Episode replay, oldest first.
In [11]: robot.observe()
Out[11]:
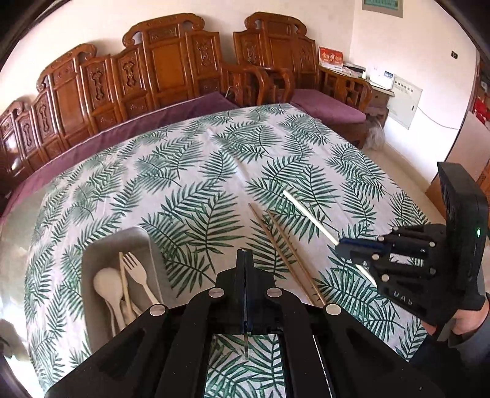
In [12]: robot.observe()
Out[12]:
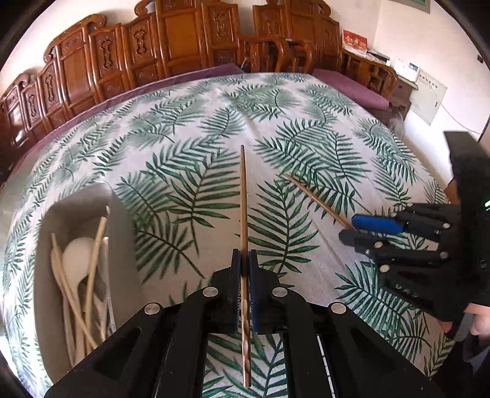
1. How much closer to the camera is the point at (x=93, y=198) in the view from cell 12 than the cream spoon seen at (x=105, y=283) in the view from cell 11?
0.038 metres
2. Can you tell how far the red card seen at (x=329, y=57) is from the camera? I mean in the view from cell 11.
1.107 metres
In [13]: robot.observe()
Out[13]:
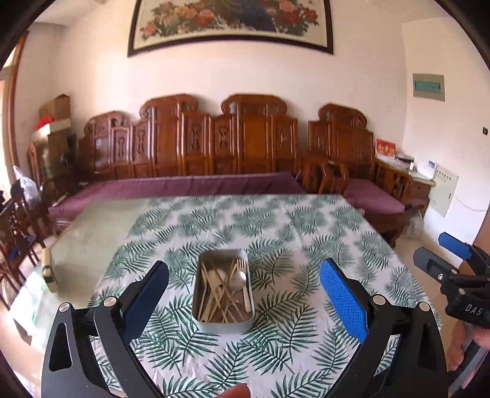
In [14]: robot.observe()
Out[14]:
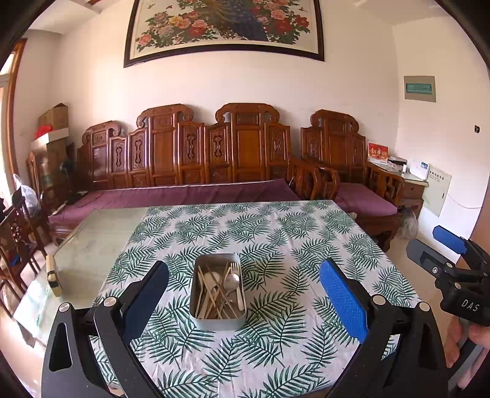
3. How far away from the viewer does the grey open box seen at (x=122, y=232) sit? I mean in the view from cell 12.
0.148 metres
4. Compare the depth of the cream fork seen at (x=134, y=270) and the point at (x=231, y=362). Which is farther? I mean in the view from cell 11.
The cream fork seen at (x=134, y=270)
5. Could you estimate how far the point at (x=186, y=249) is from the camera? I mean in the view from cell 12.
0.173 metres
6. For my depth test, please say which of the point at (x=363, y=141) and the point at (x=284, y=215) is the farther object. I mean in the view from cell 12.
The point at (x=363, y=141)
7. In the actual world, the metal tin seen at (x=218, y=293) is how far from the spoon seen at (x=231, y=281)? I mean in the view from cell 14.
0.053 metres
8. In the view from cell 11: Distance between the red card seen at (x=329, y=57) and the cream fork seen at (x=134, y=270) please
1.873 metres
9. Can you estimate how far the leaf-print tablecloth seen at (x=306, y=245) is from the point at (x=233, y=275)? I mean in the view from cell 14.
0.291 metres
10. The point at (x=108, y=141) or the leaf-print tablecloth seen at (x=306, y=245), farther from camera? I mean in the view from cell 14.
The point at (x=108, y=141)
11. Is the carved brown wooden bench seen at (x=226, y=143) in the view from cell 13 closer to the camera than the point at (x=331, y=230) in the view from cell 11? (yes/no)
No
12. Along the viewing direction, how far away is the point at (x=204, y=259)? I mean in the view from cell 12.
0.168 metres
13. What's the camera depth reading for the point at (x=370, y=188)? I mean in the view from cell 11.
0.352 metres
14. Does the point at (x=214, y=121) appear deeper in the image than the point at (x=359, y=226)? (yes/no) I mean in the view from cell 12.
Yes
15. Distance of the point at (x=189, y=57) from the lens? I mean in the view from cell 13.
1.123 metres
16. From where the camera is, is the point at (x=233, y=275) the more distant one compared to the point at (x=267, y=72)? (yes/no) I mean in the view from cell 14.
No
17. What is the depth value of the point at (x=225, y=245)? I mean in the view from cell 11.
0.271 metres
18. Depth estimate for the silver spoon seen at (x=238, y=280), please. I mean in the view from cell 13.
0.431 metres
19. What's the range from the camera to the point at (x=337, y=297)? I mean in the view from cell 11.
0.215 metres
